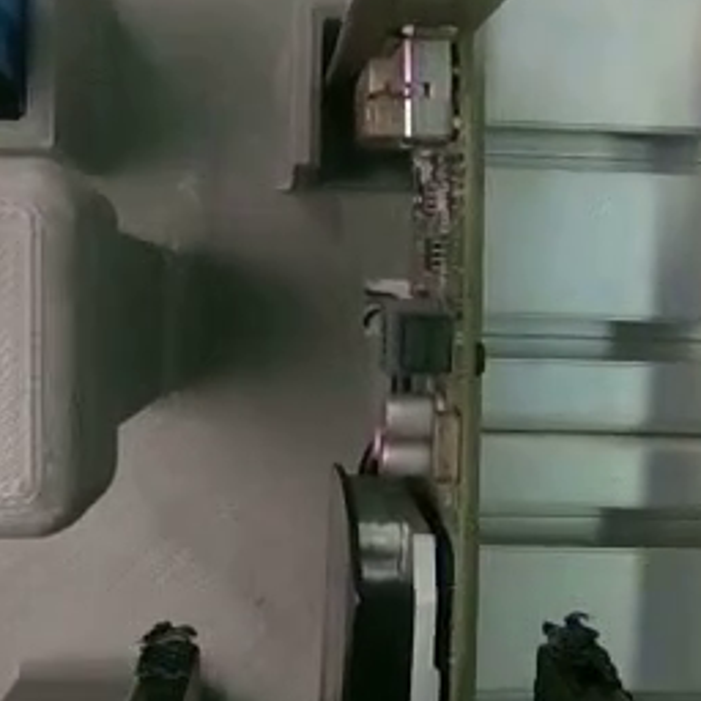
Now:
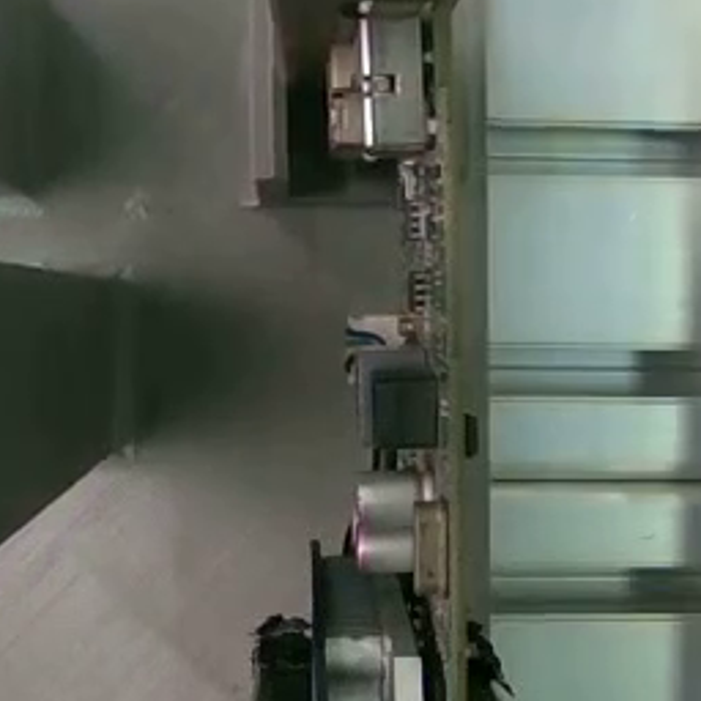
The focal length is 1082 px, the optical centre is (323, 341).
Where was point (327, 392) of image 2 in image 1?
[345, 346]
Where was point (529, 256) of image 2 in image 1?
[519, 237]
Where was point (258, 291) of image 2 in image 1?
[287, 262]
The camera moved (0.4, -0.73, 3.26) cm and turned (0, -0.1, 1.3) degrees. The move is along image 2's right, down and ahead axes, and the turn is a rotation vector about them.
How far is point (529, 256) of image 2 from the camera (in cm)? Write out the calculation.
Same point in image 1: (519, 237)
Lens distortion: small
Corrected for the turn = (519, 237) rotated by (0, 0.1, -1.3) degrees = (519, 233)
Disparity in y = 233 - 256 = -23 px
Pixels from centre = 233 - 341 = -108 px
Depth = (focal length · move down - pixels from centre · move ahead) / disparity = (1082 · (-0.73) - (-108) · 3.26) / (-23) = (-789.86 - (-352.08)) / (-23) = -437.78 / (-23) = 19.0 cm
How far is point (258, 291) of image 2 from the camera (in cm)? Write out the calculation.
Same point in image 1: (287, 262)
Lens distortion: small
Corrected for the turn = (287, 262) rotated by (0, 0.1, -1.3) degrees = (287, 263)
Disparity in x = 287 - 258 = 29 px
Pixels from centre = 287 - 323 = -36 px
Depth = (focal length · move right - pixels from centre · move ahead) / disparity = (1082 · 0.4 - (-36) · 3.26) / 29 = (432.8 - (-117.36)) / 29 = 550.16 / 29 = 19.0 cm
